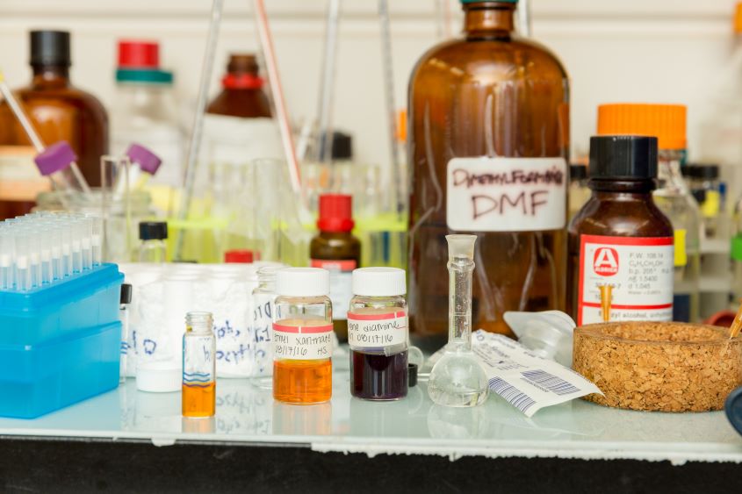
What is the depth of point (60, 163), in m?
0.930
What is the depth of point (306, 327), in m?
0.787
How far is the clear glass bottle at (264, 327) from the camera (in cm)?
82.8
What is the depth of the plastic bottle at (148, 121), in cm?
116.7
